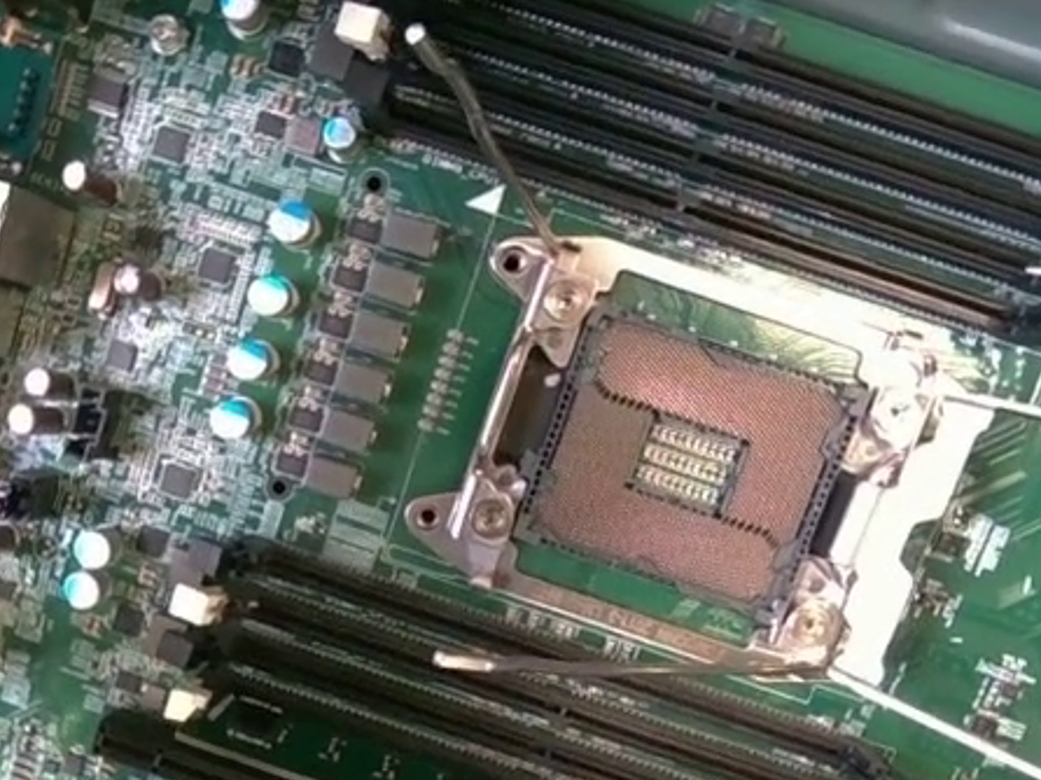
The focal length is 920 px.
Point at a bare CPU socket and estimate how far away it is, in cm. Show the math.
Pixel: (692, 461)
Edges: (494, 383), (918, 529)
Apparent span = sqrt((918 - 494)^2 + (529 - 383)^2) = 448 px
Real span ≈ 8.8 cm
Distance from the camera = focal length * real span / apparent span = 920 * 8.8 / 448 = 18.1 cm
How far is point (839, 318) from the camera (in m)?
0.187
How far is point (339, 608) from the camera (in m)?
0.201
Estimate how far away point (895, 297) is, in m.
0.184
